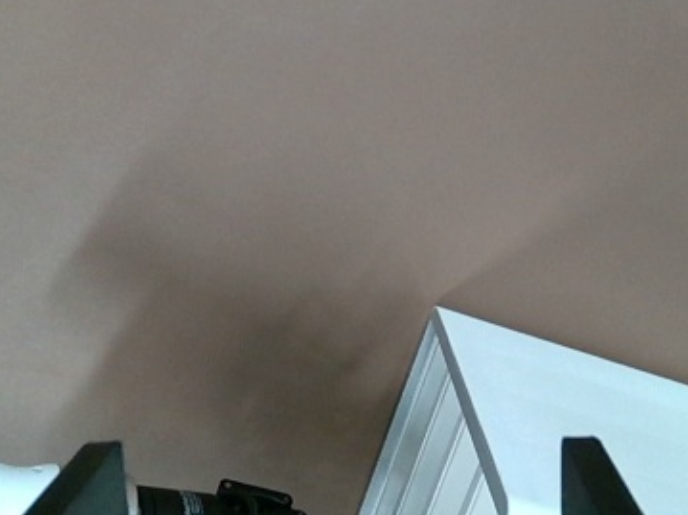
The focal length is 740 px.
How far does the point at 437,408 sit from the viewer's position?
1.730ft

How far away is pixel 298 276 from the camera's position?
2.026 ft

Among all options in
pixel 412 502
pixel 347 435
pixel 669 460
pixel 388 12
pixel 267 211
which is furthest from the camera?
pixel 347 435

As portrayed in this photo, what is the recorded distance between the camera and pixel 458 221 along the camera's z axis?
60.3 cm

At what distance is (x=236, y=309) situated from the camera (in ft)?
2.053

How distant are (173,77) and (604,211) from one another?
1.190ft

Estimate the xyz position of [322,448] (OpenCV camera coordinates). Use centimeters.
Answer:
(-1.7, 16.5, 66.6)

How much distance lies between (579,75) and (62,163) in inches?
16.24

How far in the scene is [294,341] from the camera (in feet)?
2.083

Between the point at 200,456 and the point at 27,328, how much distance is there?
7.10 inches

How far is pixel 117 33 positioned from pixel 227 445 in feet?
1.162

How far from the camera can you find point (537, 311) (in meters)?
0.628

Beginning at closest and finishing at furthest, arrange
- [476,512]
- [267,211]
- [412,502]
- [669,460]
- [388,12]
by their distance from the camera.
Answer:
1. [476,512]
2. [669,460]
3. [412,502]
4. [388,12]
5. [267,211]

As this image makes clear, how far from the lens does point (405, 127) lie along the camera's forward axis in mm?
579

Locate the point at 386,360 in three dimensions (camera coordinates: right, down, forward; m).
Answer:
(0.037, 0.087, 0.641)

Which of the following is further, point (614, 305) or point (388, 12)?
point (614, 305)

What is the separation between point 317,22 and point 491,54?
5.42 inches

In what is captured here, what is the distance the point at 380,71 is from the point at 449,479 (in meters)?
0.300

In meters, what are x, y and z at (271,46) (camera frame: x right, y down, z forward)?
(-0.055, -0.161, 0.559)

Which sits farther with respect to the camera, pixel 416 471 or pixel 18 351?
pixel 18 351

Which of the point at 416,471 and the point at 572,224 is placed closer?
the point at 416,471

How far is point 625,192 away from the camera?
59.7 centimetres

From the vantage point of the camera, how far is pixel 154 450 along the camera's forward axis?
26.19 inches
